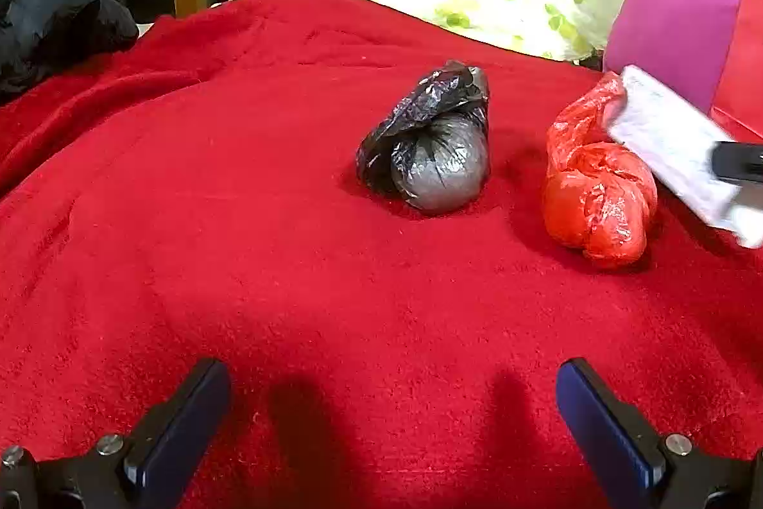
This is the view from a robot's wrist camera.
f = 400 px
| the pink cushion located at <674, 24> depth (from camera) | 42.2 centimeters. |
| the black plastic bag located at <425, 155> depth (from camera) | 19.9 centimeters. |
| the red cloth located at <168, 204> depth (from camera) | 20.1 centimeters. |
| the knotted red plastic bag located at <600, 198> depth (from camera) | 16.6 centimeters. |
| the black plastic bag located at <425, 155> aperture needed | 6.4 centimeters. |
